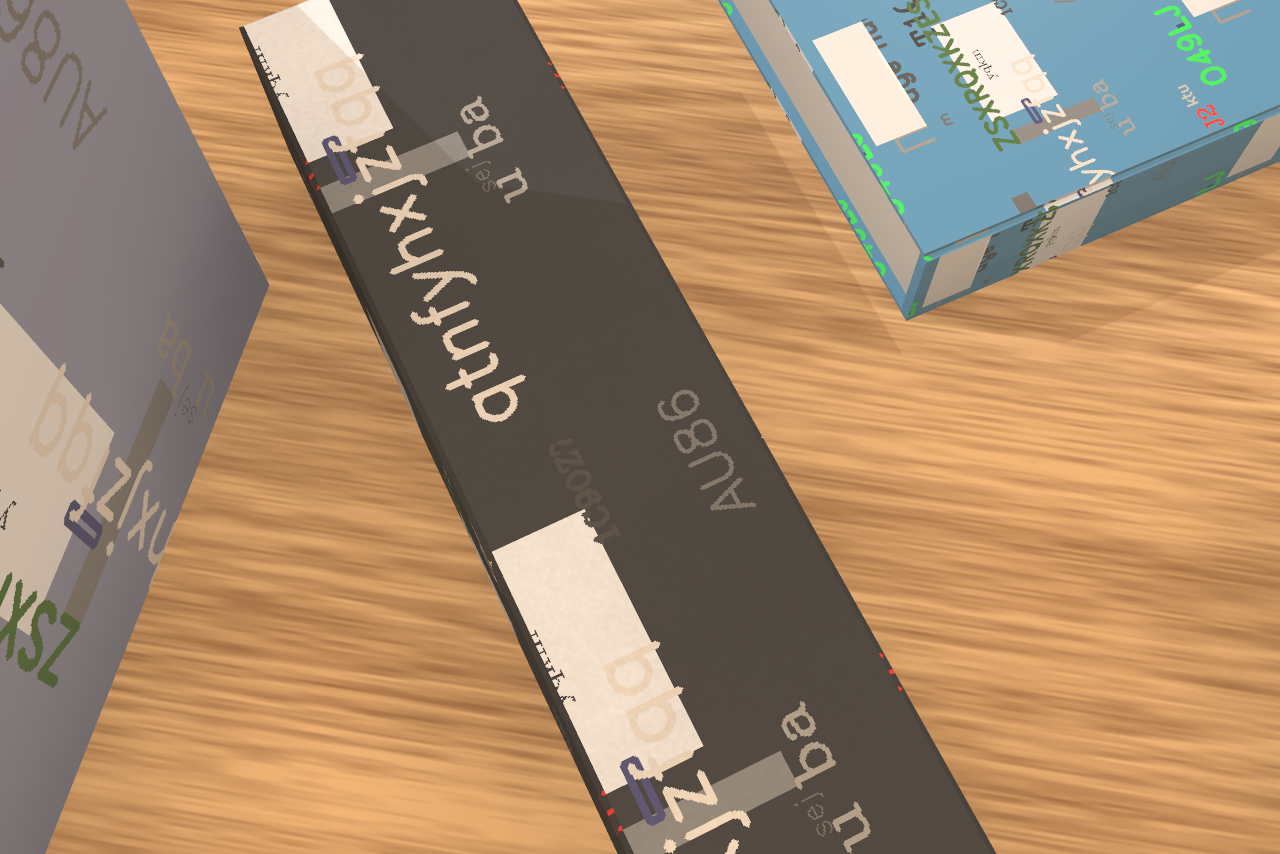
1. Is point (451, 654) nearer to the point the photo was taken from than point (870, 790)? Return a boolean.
false
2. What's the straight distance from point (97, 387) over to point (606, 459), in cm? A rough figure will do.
~7 centimeters
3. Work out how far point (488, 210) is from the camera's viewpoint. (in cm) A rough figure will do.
~22 centimeters
